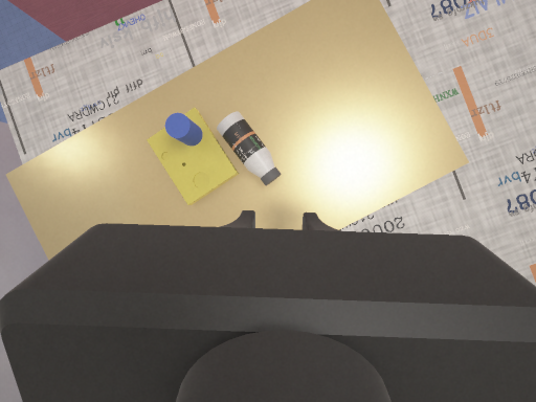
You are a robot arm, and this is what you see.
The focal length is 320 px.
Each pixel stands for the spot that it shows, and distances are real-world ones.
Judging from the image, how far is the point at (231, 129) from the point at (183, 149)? ~87 millimeters
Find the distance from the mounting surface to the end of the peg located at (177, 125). ~63 millimeters
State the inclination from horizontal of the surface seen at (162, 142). ~0°
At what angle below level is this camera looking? ~86°
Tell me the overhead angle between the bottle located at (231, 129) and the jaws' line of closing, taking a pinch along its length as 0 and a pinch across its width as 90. ~51°
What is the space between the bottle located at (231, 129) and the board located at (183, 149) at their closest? ~10 millimeters
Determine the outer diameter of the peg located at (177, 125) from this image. ~34 millimeters
